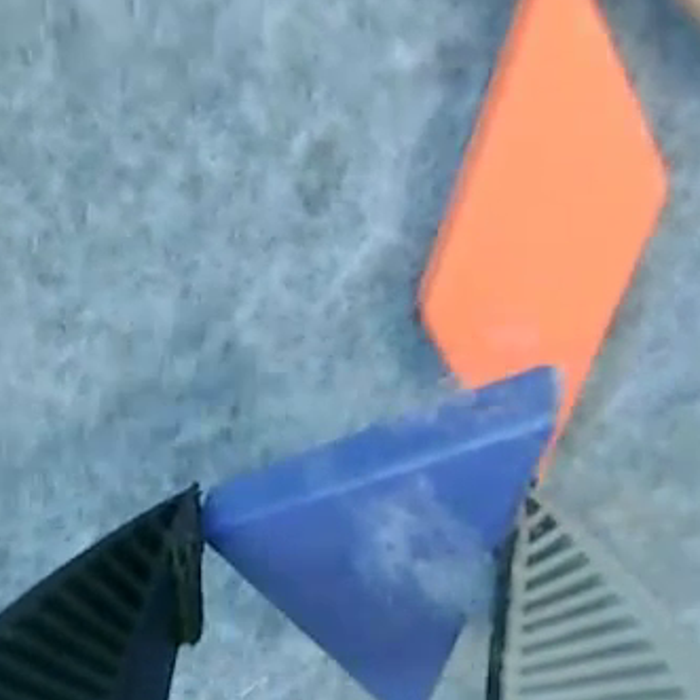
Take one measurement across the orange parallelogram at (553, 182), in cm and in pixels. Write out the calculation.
Physical size ~ 2.7 cm
Endpoints: (468, 152), (655, 219)
Size in pixels = sqrt((655 - 468)**2 + (219 - 152)**2) = 199 px
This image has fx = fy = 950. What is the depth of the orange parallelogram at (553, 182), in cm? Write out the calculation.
Distance from the camera = focal length * physical size / size in pixels = 950 * 2.7 / 199 = 12.9 cm
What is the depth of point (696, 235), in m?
0.13
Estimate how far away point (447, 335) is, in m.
0.13
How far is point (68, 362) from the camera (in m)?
0.14
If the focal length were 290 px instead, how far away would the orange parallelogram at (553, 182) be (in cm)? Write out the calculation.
Distance from the camera = focal length * physical size / size in pixels = 290 * 2.7 / 199 = 3.9 cm
